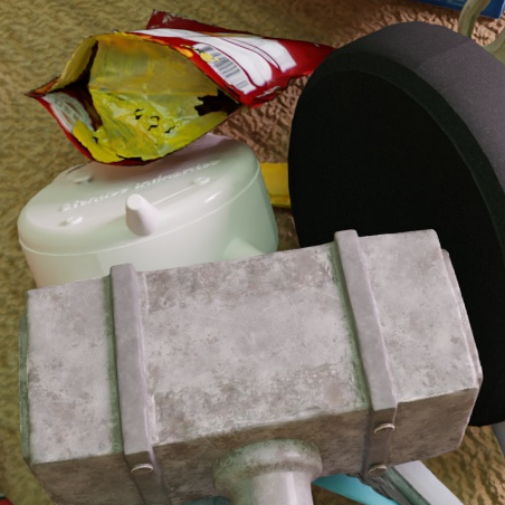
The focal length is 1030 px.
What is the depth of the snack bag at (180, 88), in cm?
57.9
